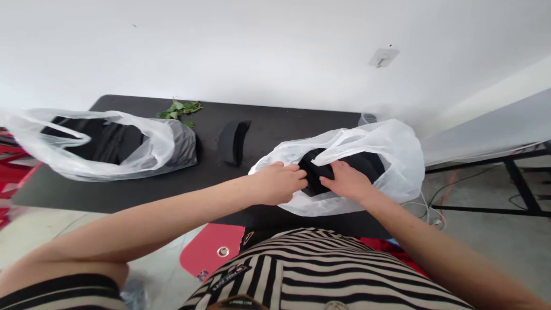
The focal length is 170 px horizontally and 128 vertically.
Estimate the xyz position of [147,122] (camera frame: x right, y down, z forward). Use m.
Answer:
(-0.348, -0.117, 0.458)

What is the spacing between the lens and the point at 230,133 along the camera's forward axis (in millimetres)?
603

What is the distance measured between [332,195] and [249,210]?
0.275m

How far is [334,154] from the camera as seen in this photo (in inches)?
14.11

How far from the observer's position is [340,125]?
24.74 inches

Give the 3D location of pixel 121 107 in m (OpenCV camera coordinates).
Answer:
(-0.639, -0.265, 0.699)

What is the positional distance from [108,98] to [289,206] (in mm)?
929

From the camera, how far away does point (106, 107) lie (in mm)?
701

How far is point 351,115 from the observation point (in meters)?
0.658

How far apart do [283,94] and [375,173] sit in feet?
1.570

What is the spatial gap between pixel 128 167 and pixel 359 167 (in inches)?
24.20

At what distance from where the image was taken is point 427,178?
1.400 meters

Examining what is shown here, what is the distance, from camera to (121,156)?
0.511 m

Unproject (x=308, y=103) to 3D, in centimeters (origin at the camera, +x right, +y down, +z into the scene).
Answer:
(12.9, -26.7, 63.6)

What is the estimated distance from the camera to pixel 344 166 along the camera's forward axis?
383mm

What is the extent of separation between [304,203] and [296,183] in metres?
0.102

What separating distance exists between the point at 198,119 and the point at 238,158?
28.6cm

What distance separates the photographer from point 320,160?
0.386 meters
